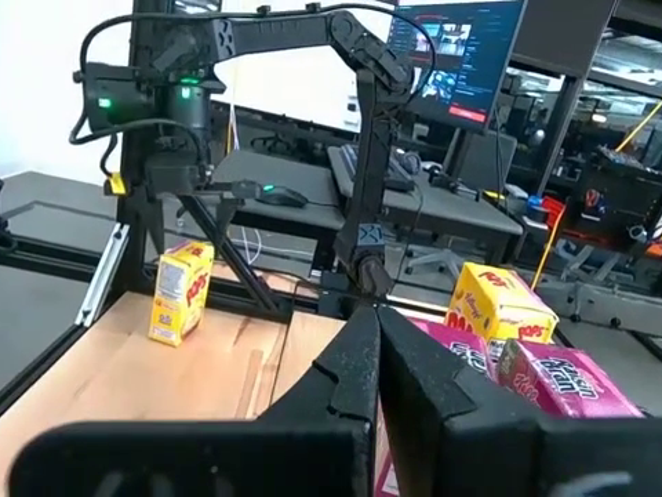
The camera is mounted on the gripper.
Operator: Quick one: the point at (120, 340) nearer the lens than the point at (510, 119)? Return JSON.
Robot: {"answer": true}
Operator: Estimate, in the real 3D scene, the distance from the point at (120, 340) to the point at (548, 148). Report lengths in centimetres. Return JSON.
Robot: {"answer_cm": 364.7}
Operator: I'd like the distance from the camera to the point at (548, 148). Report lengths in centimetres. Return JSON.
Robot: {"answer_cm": 349.7}
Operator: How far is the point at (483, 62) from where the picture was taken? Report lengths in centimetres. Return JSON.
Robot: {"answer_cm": 102.5}
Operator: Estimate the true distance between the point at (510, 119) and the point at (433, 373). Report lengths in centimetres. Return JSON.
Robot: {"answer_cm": 385.7}
